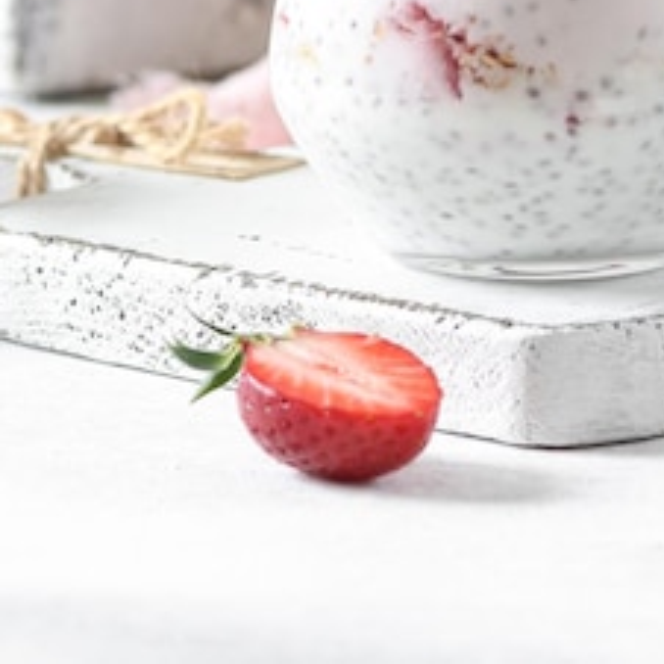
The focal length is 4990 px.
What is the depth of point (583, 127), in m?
0.81
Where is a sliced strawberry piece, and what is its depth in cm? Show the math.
Location: (327, 398)
Edges: (174, 354), (433, 424)
Size in the image = √((433 − 174)² + (424 − 354)²) = 268 px
True size ≈ 4.2 cm
Distance = focal length × true size / size in the image = 4990 × 4.2 / 268 = 78.2 cm
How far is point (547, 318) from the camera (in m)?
0.81
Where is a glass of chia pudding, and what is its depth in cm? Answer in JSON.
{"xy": [542, 19], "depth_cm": 80.5}
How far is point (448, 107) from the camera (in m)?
0.81
